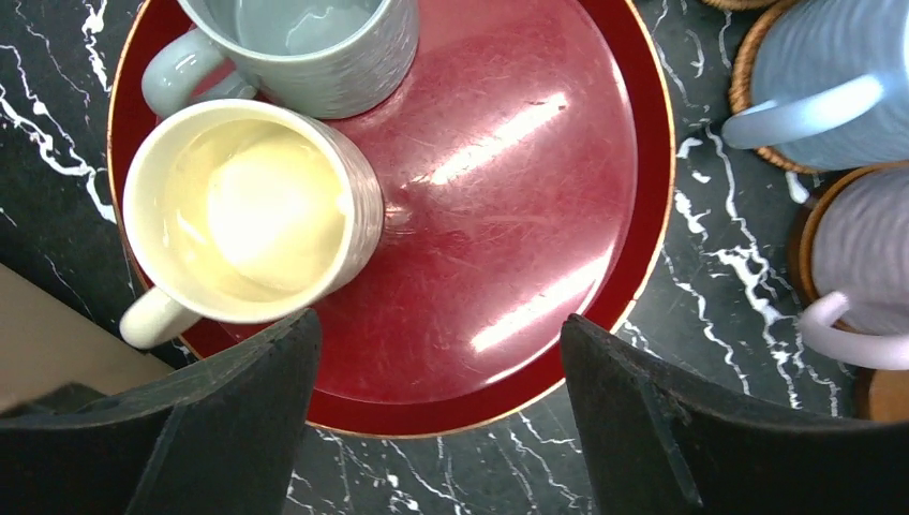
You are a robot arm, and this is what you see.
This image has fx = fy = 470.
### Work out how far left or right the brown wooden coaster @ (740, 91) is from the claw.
Centering the tool tip on the brown wooden coaster @ (740, 91) calls for a sideways translation of 0.177 meters to the right.

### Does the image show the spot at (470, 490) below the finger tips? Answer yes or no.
Yes.

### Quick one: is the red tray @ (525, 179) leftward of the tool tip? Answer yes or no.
No

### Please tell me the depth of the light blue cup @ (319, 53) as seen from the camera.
In camera coordinates, the light blue cup @ (319, 53) has a depth of 0.176 meters.

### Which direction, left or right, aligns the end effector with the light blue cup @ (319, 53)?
To bring the tool in line with the light blue cup @ (319, 53), nudge it left.

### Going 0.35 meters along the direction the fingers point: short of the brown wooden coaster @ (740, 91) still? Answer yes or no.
No

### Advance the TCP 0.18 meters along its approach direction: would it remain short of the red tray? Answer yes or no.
No

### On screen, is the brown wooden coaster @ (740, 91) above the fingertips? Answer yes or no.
Yes.

